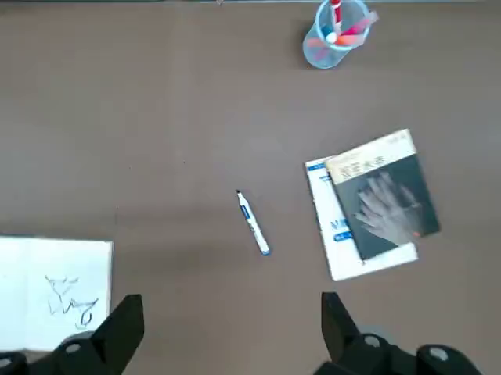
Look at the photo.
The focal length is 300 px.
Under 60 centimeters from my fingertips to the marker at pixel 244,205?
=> yes
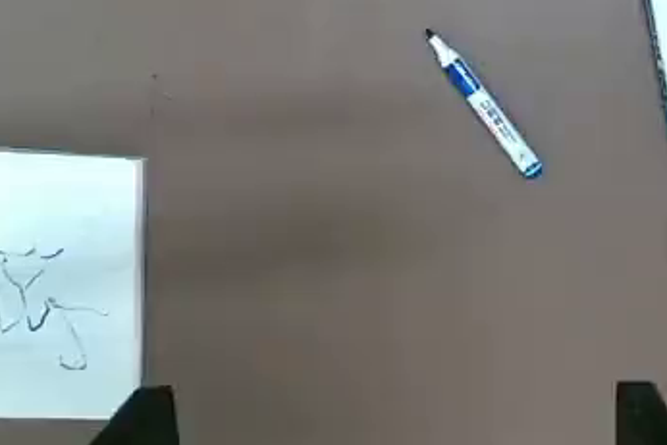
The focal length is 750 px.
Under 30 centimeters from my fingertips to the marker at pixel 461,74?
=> no
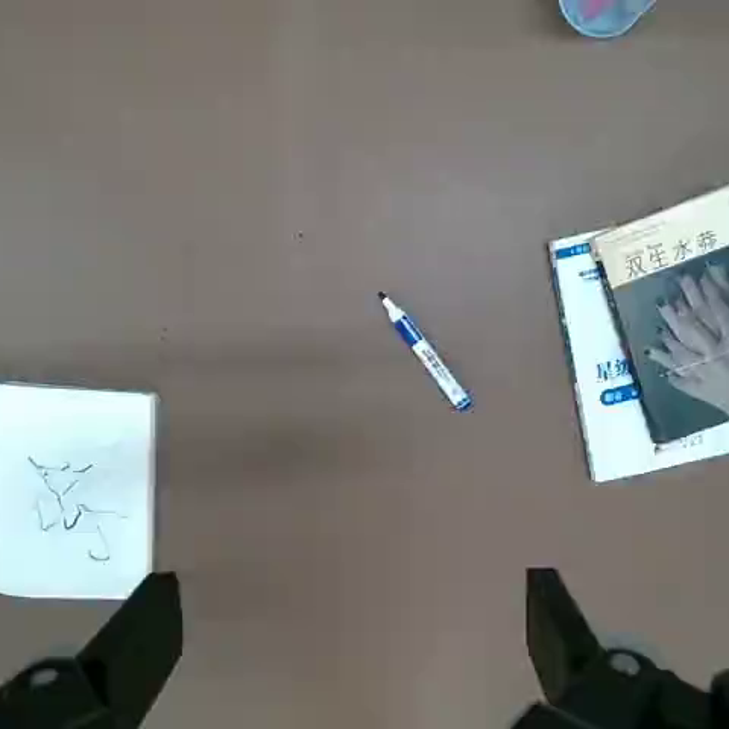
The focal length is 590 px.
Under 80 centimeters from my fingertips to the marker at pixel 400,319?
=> yes
